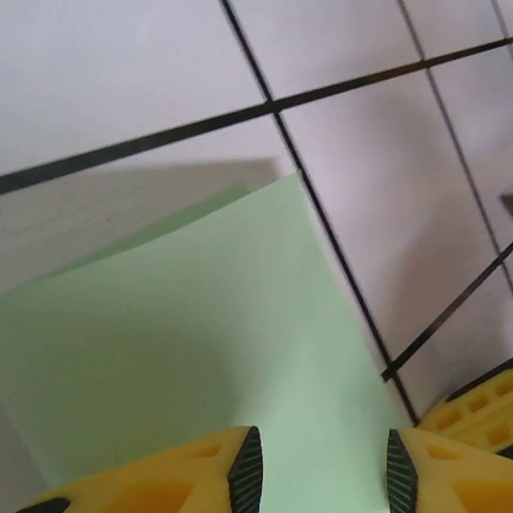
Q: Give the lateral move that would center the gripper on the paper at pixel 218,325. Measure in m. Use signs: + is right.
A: -0.029
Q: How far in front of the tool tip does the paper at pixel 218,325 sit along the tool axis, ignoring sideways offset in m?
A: 0.041
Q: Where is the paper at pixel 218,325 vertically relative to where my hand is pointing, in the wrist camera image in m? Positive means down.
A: -0.003
